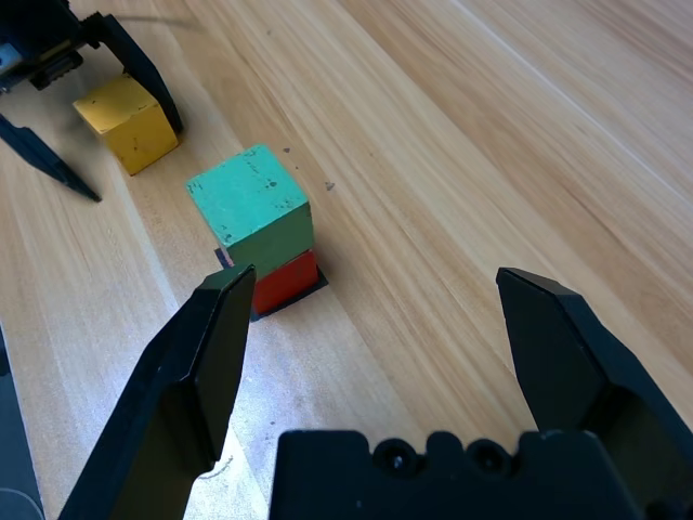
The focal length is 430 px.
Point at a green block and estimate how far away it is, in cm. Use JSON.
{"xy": [256, 210], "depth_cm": 17.8}
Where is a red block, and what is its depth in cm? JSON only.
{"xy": [297, 275], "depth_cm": 22.6}
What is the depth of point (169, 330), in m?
0.090
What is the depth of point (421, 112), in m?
0.309
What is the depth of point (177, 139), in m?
0.299
